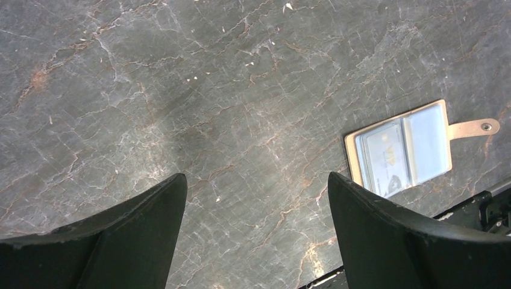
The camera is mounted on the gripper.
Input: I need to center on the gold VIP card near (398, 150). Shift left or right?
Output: Right
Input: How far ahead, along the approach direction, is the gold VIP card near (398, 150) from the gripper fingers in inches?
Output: About 4.9 inches
